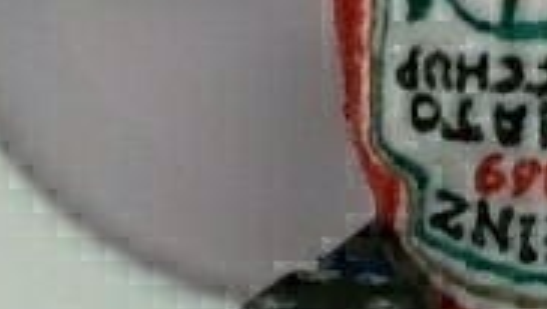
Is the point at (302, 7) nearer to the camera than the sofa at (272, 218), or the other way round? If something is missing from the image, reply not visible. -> not visible
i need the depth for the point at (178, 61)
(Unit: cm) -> approximately 25.6 cm
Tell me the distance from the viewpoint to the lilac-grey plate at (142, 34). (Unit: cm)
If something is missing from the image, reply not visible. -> approximately 25.7 cm
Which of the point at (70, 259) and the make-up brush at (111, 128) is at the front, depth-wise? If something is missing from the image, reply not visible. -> not visible
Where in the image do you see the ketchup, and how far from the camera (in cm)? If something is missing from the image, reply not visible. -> (545, 61), 12.8 cm
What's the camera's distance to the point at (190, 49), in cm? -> approximately 25.6 cm
